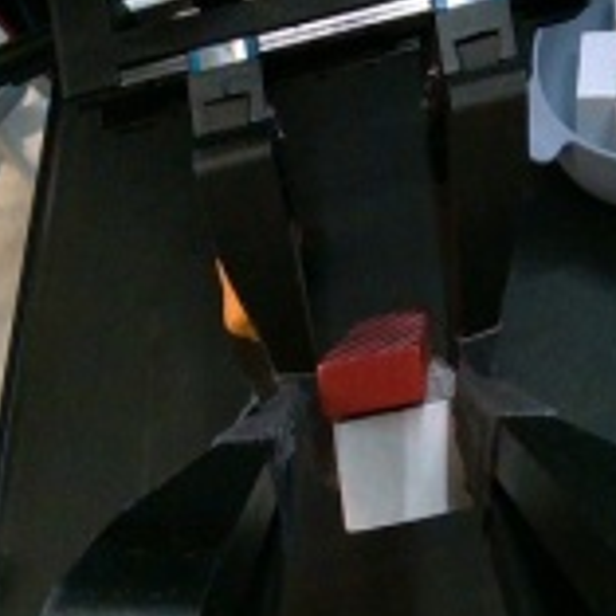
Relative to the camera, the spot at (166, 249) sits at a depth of 508 millimeters.
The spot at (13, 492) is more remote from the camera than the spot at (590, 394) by 120 millimeters.
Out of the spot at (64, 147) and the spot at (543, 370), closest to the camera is the spot at (543, 370).
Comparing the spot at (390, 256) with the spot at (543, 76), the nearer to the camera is the spot at (543, 76).
